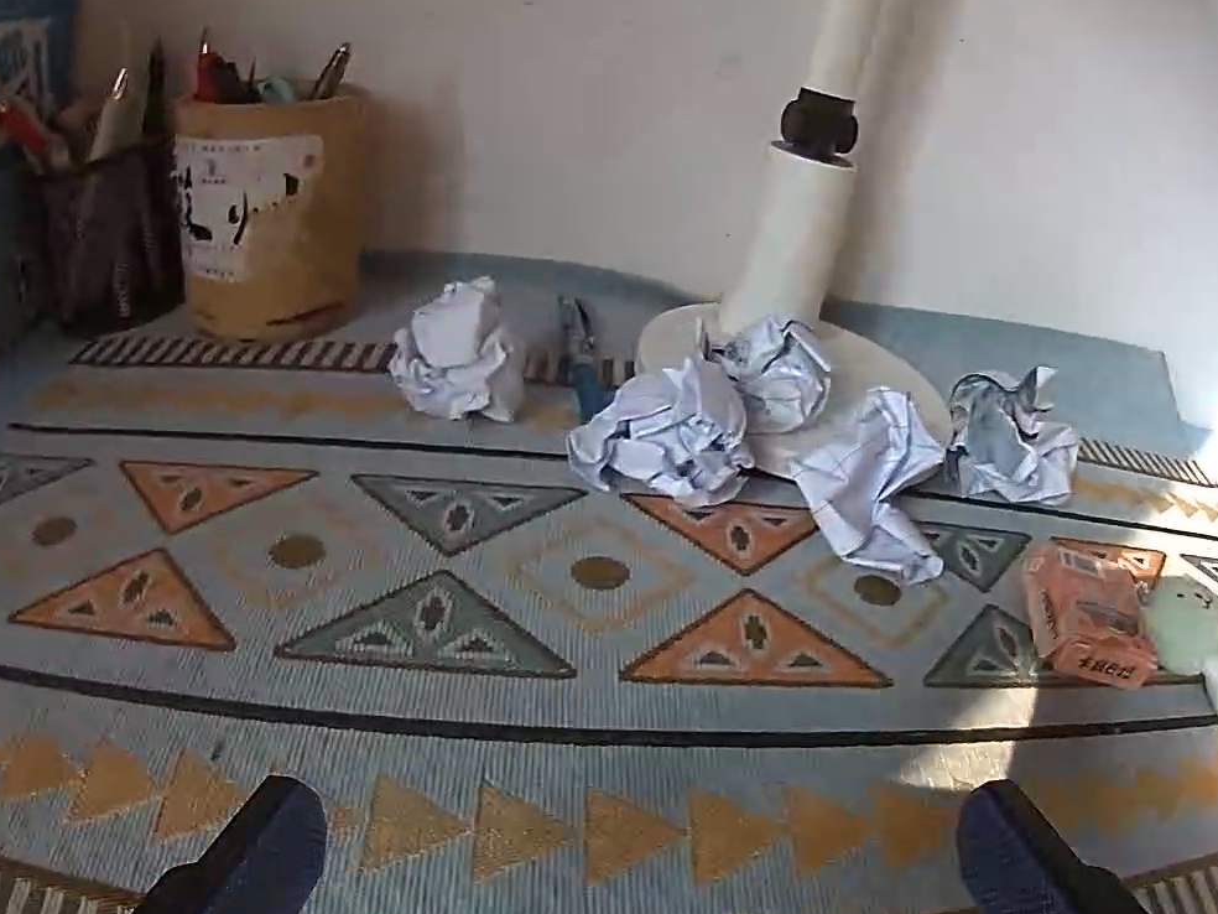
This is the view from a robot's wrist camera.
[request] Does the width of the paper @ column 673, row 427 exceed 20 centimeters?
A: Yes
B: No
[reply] B: No
